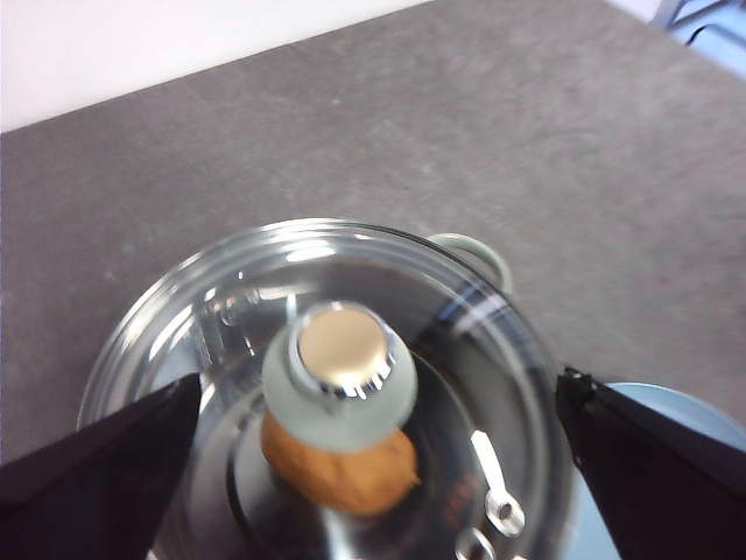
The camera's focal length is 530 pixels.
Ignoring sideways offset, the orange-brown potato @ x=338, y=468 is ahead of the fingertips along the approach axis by 119 millimetres.
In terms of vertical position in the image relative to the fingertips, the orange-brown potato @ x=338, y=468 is further down.
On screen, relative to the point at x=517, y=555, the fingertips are higher.
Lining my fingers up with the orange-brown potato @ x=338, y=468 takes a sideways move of 23 millimetres to the left.
